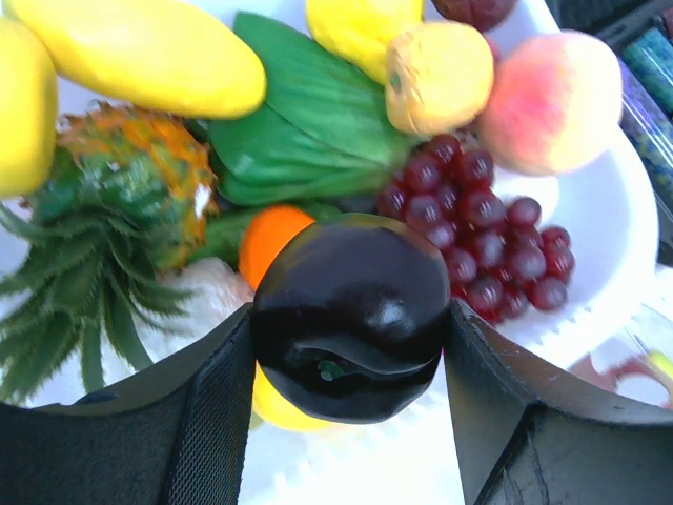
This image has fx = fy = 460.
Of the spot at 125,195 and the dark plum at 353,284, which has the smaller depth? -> the dark plum at 353,284
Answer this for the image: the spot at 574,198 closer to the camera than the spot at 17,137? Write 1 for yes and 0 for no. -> 0
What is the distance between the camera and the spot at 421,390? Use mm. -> 101 mm
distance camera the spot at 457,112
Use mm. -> 235 mm
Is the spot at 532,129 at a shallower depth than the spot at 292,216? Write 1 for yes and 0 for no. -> 1
